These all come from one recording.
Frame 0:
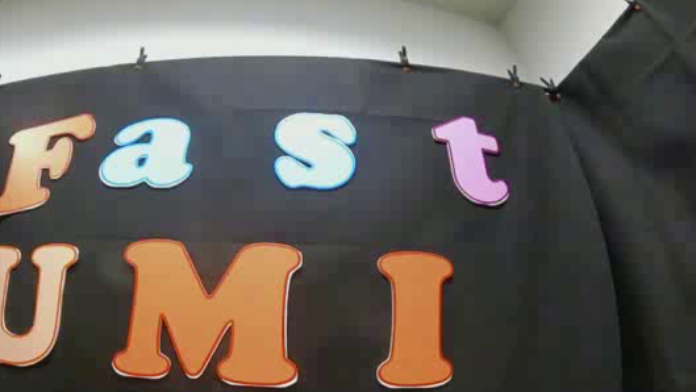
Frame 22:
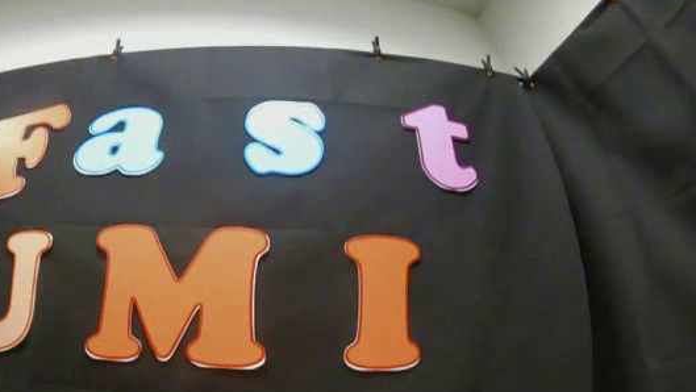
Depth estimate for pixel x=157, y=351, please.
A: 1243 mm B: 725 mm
B
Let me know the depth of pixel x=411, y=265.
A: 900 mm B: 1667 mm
A
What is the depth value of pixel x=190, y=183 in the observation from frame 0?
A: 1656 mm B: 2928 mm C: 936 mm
C
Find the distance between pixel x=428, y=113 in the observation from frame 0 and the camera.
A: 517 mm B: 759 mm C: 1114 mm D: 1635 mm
C
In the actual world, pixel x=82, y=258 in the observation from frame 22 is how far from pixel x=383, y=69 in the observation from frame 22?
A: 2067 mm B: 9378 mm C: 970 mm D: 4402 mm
C
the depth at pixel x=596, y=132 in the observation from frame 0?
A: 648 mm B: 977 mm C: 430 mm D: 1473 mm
B
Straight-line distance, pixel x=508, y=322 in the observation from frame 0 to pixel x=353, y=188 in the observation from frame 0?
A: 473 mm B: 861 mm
A
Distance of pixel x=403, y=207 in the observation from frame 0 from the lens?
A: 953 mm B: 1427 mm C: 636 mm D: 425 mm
A
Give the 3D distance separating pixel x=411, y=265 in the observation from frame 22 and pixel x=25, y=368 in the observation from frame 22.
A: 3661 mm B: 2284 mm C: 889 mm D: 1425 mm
C
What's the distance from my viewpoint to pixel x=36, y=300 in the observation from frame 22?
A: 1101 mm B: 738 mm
B
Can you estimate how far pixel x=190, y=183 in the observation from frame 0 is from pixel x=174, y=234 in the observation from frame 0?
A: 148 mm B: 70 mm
A
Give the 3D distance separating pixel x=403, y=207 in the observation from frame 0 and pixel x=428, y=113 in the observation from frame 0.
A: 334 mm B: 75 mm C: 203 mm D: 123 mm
A
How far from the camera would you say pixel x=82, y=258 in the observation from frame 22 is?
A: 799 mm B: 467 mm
A
